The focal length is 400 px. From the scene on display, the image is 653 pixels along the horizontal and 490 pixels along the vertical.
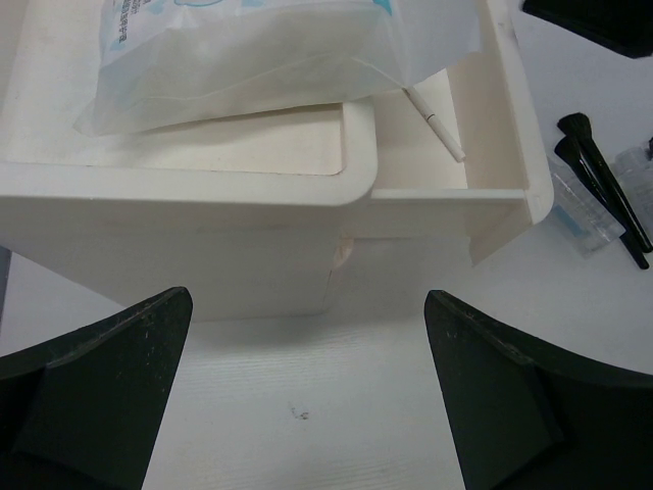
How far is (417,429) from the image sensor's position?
1.214 feet

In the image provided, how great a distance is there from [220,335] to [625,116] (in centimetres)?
56.4

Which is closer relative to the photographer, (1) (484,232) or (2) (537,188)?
(2) (537,188)

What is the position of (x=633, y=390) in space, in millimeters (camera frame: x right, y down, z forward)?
(39, 17, 49)

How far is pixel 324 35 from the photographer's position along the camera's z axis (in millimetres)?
155

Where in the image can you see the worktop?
[306,428]

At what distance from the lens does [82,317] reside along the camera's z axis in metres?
0.392

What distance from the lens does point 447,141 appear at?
0.261 m

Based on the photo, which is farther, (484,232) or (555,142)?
(555,142)

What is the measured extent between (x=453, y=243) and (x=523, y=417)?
376 millimetres

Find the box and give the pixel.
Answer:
(184, 235)

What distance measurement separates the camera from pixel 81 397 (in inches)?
3.34

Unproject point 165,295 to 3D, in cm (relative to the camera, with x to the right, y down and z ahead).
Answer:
(-5.3, 1.5, 13.5)

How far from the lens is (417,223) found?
0.226 metres

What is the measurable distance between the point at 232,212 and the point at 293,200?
26 millimetres

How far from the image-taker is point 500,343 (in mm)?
90

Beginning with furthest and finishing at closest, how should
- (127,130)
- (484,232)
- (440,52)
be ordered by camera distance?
(484,232)
(127,130)
(440,52)

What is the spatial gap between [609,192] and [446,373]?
45.6 centimetres

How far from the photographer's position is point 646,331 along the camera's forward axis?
41.2cm
